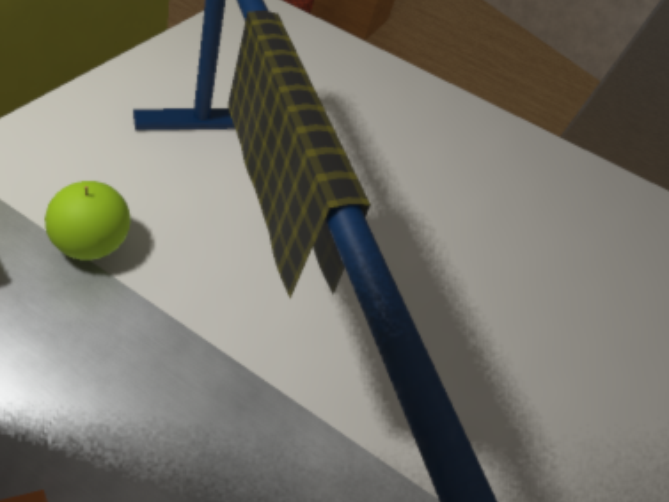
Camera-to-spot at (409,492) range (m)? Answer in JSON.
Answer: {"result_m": 0.461}
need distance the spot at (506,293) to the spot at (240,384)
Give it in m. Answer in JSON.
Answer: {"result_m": 0.314}
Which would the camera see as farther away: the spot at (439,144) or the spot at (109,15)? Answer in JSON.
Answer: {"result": "spot at (109,15)"}
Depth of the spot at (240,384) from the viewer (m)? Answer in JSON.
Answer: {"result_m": 0.473}
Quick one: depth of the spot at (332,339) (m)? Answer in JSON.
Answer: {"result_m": 0.525}
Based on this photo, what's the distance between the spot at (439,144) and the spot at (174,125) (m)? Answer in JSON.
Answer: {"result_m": 0.362}
